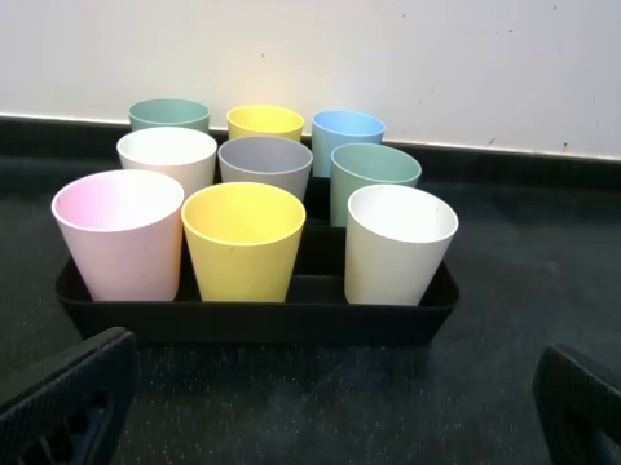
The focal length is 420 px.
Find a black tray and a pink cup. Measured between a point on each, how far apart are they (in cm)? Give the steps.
Black tray: pixel (316, 318), depth ≈ 28.2 cm
Pink cup: pixel (114, 207), depth ≈ 30.1 cm
Offset across the image ≈ 16.4 cm
Depth offset = 30.1 − 28.2 = 1.9 cm
Distance = √(offset across the image² + depth offset²) = √(16.4² + 1.9²) = 16.5 cm
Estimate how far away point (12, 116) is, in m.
0.497
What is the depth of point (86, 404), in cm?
7.9
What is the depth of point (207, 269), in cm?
26.4
